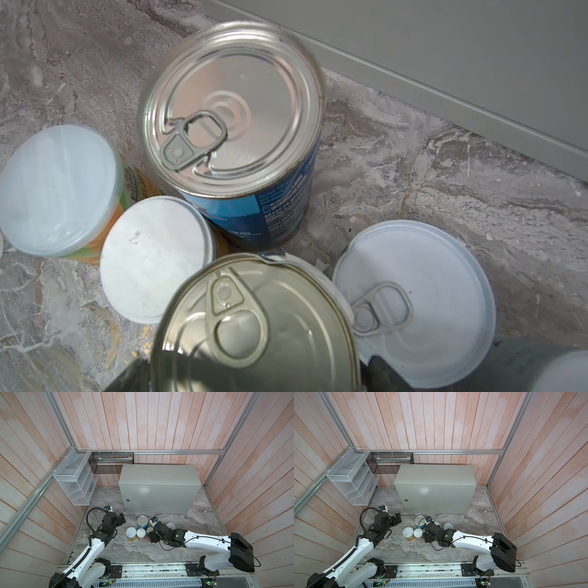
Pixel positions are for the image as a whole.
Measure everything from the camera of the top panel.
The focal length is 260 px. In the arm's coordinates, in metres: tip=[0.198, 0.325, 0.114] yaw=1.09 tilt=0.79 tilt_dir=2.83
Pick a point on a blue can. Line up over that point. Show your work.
Blue can: at (231, 106)
Spot straight below the gripper: (276, 340)
Error right in the image: about -0.009 m
Error up in the image: about 0.104 m
Image right, in the arm's axes = (cos(yaw), sin(yaw)) = (cos(1.09), sin(1.09)) = (0.462, 0.887)
Image up, in the arm's axes = (-sin(yaw), cos(yaw)) = (-0.887, 0.462)
Move = error right * image right + error up * image up = -0.009 * (0.462, 0.887) + 0.104 * (-0.887, 0.462) = (-0.096, 0.040) m
Target = tip + move = (0.198, 0.325) + (-0.096, 0.040) = (0.102, 0.365) m
Length of the move = sqrt((-0.096)^2 + 0.040^2) = 0.104 m
Already lined up (within 0.02 m)? 0.104 >= 0.02, so no
